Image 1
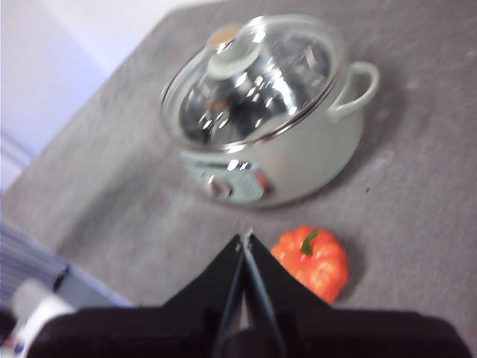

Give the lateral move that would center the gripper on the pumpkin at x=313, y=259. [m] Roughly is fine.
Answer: 0.07m right
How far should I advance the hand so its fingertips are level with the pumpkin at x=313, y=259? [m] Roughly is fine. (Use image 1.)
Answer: 0.17m
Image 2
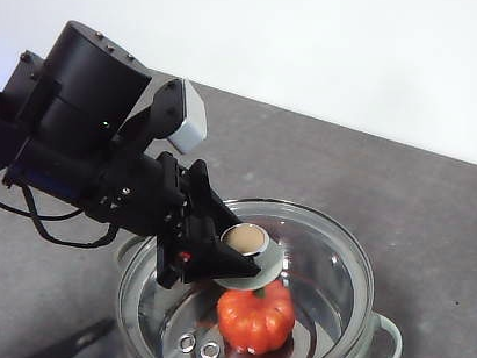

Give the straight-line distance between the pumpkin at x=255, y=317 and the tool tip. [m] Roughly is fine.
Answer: 0.38m
